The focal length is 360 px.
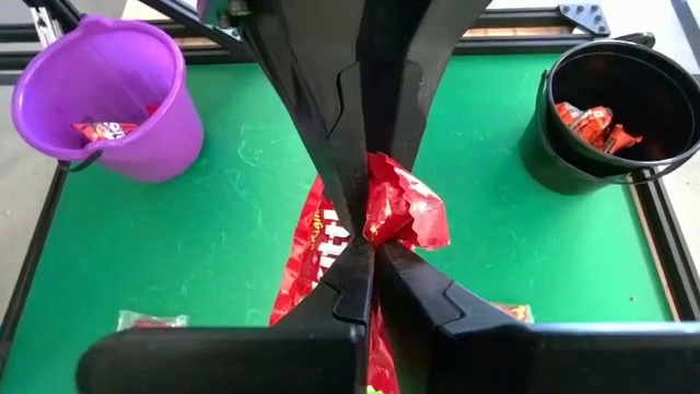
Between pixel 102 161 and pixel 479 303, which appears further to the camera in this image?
pixel 102 161

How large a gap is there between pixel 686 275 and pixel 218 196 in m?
0.538

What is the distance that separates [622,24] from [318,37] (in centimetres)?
78.2

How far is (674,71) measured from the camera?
1.173ft

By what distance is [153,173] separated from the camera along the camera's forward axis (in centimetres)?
41.5

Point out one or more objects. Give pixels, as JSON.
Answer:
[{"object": "wrapper", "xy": [310, 257]}]

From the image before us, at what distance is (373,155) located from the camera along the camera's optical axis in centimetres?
10.7

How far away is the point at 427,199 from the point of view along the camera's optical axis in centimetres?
9.8

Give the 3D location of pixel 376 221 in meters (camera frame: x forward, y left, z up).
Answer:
(0.101, -0.008, -0.008)

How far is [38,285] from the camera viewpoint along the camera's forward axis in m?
0.414

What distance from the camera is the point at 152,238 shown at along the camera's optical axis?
43.1cm

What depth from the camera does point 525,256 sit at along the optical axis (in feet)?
1.327

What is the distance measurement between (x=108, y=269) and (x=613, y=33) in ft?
2.478

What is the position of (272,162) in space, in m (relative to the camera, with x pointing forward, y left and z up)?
(0.465, 0.098, 0.042)

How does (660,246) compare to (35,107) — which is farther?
(660,246)

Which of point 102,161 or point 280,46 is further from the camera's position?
point 102,161

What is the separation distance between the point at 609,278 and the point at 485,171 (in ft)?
0.590

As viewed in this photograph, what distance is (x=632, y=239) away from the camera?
1.335 feet
